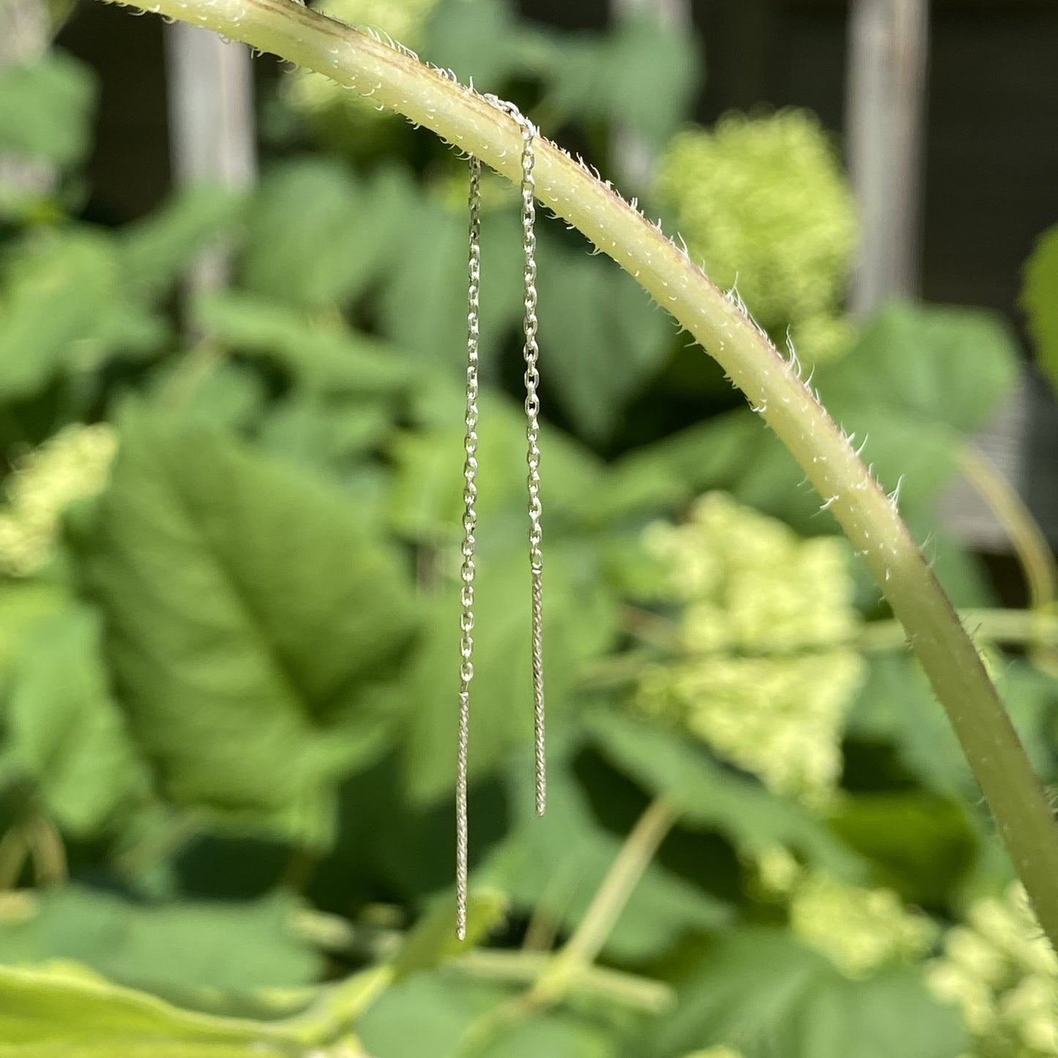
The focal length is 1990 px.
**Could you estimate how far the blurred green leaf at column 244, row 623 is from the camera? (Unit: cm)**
47.1cm

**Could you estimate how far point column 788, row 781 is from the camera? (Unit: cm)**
51.8cm

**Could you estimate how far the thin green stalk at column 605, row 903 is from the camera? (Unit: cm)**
46.5cm

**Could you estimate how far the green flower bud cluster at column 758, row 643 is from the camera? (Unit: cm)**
51.5cm

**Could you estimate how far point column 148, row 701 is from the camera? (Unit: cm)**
46.2cm

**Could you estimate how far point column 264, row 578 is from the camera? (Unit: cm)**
46.6cm

